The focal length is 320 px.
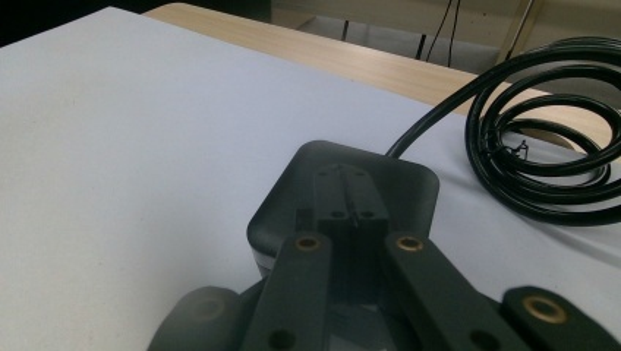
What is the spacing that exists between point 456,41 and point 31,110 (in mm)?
1373

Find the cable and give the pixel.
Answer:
(542, 146)

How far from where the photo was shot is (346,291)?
0.259 feet

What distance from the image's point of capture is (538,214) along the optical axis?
16.6 centimetres

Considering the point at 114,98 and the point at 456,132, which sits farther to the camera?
the point at 114,98

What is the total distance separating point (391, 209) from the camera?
0.355ft

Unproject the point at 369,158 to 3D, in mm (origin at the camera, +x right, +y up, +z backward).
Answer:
(24, 7, -131)

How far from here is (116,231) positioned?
7.16 inches

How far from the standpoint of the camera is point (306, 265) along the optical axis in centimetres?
6.1

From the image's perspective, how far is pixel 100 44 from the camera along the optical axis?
360 mm

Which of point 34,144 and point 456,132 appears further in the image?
point 34,144

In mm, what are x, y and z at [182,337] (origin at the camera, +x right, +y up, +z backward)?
(-20, -25, -49)

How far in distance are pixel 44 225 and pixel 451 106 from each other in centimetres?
24.2

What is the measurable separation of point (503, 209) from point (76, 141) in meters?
0.30

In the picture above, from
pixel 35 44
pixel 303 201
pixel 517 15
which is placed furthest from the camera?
pixel 517 15

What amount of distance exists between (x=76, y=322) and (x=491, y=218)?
21.6 cm

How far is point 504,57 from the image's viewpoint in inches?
46.00

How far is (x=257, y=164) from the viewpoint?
0.695ft
